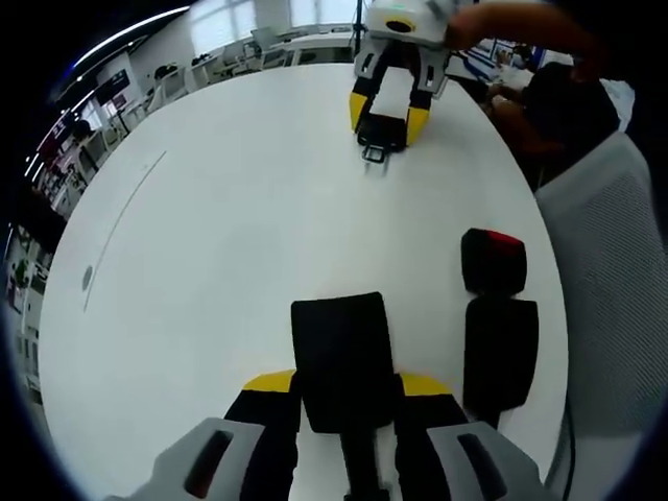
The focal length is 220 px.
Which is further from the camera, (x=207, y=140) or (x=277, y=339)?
(x=207, y=140)

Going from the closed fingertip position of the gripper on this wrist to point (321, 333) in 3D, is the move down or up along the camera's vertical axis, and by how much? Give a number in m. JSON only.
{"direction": "up", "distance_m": 0.024}

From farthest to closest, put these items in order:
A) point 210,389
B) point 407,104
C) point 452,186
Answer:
point 407,104
point 452,186
point 210,389

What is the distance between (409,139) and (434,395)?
241 millimetres

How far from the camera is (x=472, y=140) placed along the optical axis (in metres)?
0.24

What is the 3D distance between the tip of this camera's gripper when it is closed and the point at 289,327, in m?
0.05

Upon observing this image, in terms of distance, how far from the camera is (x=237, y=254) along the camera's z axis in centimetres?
16.5

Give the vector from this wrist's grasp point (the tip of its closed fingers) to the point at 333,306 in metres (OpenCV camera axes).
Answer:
(-0.008, -0.036, 0.001)

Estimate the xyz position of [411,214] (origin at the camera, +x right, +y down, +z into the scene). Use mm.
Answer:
(59, -43, 180)

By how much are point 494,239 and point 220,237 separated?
0.22 meters

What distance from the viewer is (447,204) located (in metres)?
0.19

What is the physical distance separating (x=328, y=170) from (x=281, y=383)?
7.29 inches

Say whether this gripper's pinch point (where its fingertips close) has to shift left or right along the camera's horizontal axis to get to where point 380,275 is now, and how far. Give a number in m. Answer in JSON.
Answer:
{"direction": "right", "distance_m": 0.024}

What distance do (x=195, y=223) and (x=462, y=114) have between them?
0.43m

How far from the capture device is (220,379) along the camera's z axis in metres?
0.12

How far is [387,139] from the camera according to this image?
205mm

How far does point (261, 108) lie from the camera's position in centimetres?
27.4

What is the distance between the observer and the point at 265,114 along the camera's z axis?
26.2 centimetres

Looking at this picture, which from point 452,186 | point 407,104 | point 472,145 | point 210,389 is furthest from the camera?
point 407,104

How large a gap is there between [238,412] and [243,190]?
192mm

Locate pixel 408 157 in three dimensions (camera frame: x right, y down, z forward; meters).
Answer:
(0.072, -0.117, 0.213)

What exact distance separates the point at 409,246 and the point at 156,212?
27.9 centimetres

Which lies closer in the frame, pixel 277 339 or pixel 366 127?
pixel 277 339

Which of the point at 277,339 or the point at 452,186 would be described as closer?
the point at 277,339

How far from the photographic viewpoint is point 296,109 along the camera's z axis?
263 mm

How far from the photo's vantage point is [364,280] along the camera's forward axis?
0.512ft

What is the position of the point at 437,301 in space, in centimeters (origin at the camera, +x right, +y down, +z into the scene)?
(6.9, 2.7, 15.0)
